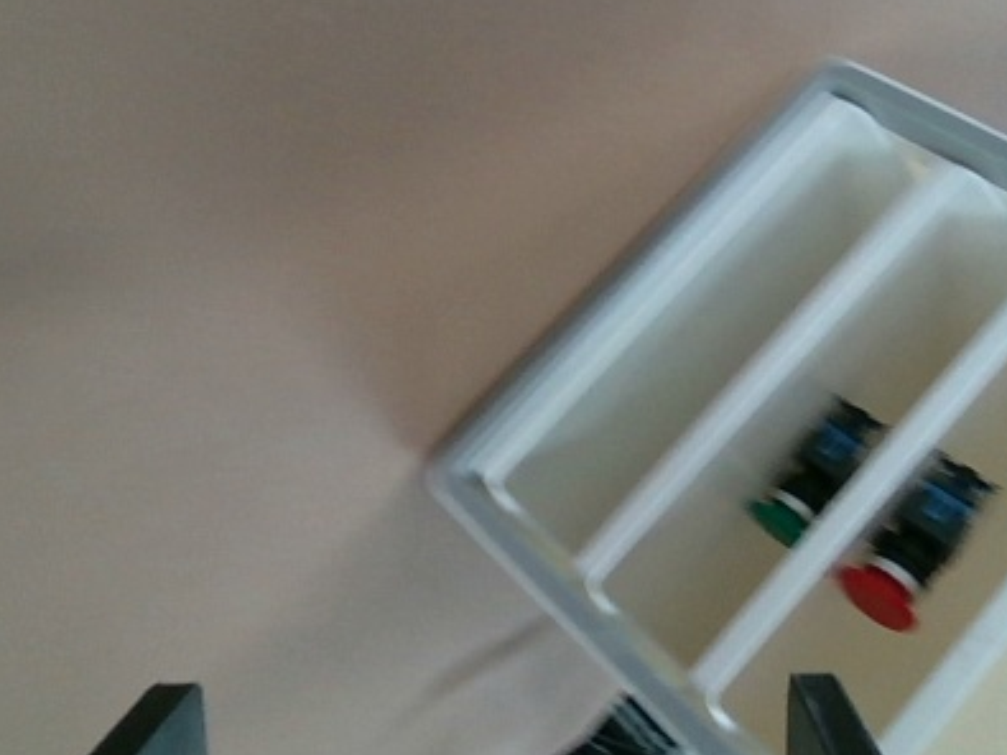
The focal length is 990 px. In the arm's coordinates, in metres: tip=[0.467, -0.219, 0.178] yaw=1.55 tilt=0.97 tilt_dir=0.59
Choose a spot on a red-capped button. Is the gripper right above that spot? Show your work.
Red-capped button: pixel (880, 590)
Spot straight below the gripper: (63, 170)
Error right in the image ≈ 0.205 m
Error up in the image ≈ -0.239 m
Image right, in the arm's axes = (cos(yaw), sin(yaw)) = (cos(1.55), sin(1.55)) = (0.021, 1.000)
Image up, in the arm's axes = (-sin(yaw), cos(yaw)) = (-1.000, 0.021)
Move = error right · image right + error up · image up = 0.205 · (0.021, 1.000) + (-0.239) · (-1.000, 0.021) = (0.243, 0.200) m
New position = tip + move = (0.467, -0.219) + (0.243, 0.200) = (0.710, -0.019) m
Distance to move = √(0.243² + 0.200²) = 0.315 m
Lined up (within 0.02 m)? 0.315 ≥ 0.02, so no
